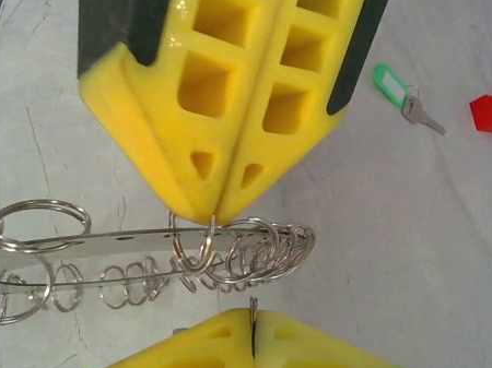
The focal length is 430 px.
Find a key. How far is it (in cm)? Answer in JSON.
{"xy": [412, 109], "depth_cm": 39.2}
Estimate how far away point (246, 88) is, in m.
0.080
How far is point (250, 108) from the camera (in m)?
0.082
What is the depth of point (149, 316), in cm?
23.8
